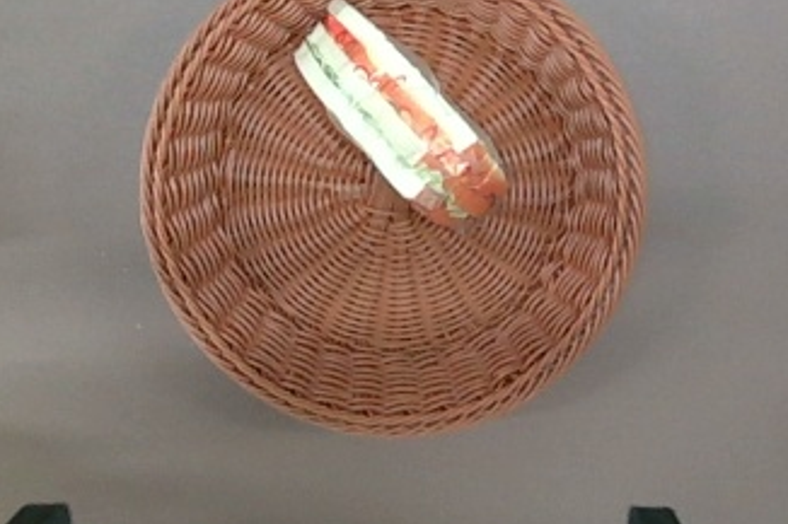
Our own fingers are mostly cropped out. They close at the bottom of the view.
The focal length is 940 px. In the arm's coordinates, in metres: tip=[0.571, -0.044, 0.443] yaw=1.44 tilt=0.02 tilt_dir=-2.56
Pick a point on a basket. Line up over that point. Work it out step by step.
Basket: pixel (368, 317)
Spot straight below the gripper: (411, 199)
Gap right in the picture ≈ -0.028 m
Gap up in the picture ≈ -0.077 m
Picture right, in the arm's axes = (cos(yaw), sin(yaw)) = (cos(1.44), sin(1.44)) = (0.130, 0.991)
Picture up, in the arm's axes = (-sin(yaw), cos(yaw)) = (-0.991, 0.130)
Move = gap right * picture right + gap up * picture up = -0.028 * (0.130, 0.991) + (-0.077) * (-0.991, 0.130) = (0.073, -0.038) m
Goal = tip + move = (0.571, -0.044) + (0.073, -0.038) = (0.644, -0.082) m
Distance to move = sqrt(0.073^2 + (-0.038)^2) = 0.082 m
Already lined up (within 0.02 m)? 0.082 >= 0.02, so no
